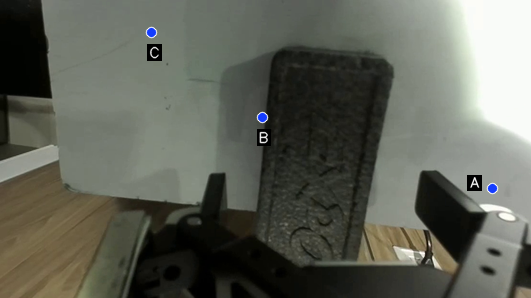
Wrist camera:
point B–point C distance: 7.2 cm
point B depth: 18.4 cm
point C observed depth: 18.2 cm
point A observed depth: 17.3 cm
